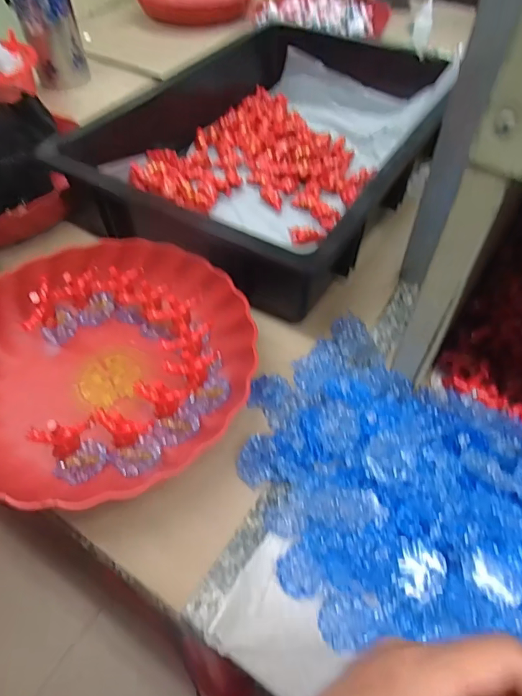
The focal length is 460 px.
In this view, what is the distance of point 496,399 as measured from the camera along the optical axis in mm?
348

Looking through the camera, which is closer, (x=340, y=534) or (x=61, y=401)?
(x=340, y=534)

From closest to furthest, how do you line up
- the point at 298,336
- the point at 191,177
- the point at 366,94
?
1. the point at 298,336
2. the point at 191,177
3. the point at 366,94

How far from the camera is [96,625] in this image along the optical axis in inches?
35.65

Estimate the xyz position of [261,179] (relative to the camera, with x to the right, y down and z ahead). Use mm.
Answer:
(0, -198, 542)

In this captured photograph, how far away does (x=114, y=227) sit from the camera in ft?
1.503

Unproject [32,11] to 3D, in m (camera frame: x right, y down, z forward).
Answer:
(-0.317, -0.467, 0.640)

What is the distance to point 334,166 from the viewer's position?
0.552 meters

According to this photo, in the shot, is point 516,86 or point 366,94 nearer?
point 516,86

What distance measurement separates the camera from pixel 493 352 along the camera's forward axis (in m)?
0.355

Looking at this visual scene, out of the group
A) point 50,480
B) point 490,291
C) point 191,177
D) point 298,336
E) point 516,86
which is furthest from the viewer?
point 191,177

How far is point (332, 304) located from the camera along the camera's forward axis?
447 mm

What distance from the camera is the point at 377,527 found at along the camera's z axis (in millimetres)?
292

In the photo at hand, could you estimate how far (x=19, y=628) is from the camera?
0.903m

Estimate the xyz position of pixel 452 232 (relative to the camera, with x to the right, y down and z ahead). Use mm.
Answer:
(102, -62, 246)

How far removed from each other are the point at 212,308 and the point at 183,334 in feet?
0.179

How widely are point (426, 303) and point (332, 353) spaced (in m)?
0.126

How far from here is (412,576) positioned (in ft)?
0.914

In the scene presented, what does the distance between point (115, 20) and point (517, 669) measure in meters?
1.117

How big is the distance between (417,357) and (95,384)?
0.256 metres

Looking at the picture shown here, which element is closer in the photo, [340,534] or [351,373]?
[340,534]

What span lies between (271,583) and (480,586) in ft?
0.412

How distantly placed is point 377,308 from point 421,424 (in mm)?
142
